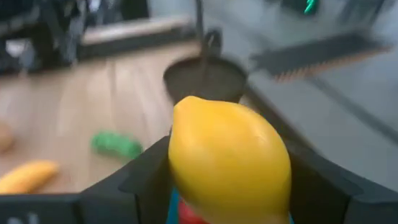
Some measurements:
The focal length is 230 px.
For the point at column 348, row 12 and the yellow lemon at pixel column 229, row 165, whose distance to the camera is larger?
Options: the yellow lemon at pixel column 229, row 165 | the point at column 348, row 12
Answer: the point at column 348, row 12
For the point at column 334, row 211 and the point at column 222, row 19, whose distance to the camera is larger?
Options: the point at column 222, row 19 | the point at column 334, row 211
Answer: the point at column 222, row 19
For the point at column 345, row 74 and the point at column 359, row 126, whose distance to the camera is larger?
Options: the point at column 359, row 126 | the point at column 345, row 74
Answer: the point at column 345, row 74
For the point at column 278, row 6 and the point at column 64, row 123, whose distance to the camera is larger?
Options: the point at column 64, row 123 | the point at column 278, row 6
Answer: the point at column 278, row 6
